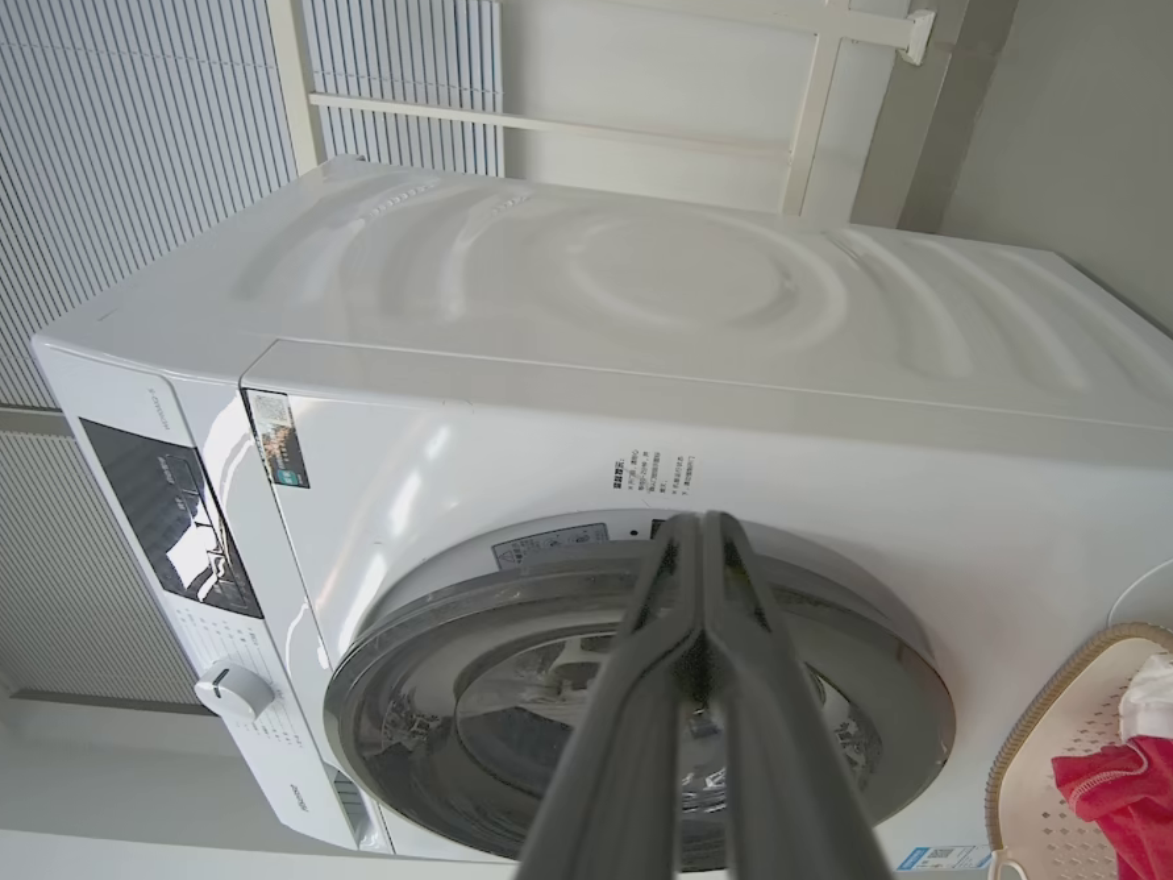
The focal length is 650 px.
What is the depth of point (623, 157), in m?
1.217
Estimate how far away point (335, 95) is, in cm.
115.1
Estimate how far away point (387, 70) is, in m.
1.129
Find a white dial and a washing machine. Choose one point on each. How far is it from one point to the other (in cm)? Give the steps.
White dial: at (234, 689), depth ≈ 52.4 cm
Washing machine: at (410, 393), depth ≈ 37.4 cm
Difference across the image ≈ 31.8 cm
Depth difference = 52.4 - 37.4 = 15.0 cm
Distance = √(difference across the image² + depth difference²) = √(31.8² + 15.0²) = 35.2 cm
